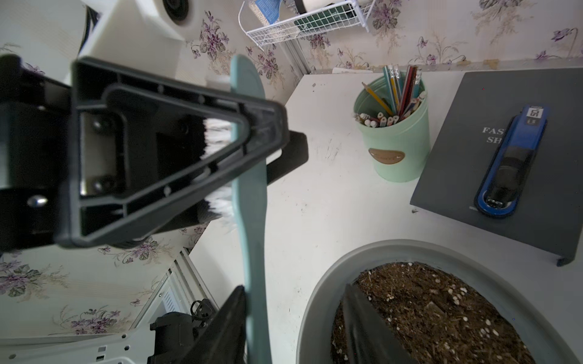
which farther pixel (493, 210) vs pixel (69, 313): Pixel (69, 313).
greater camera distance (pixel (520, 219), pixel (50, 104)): Pixel (520, 219).
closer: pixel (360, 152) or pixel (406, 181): Pixel (406, 181).
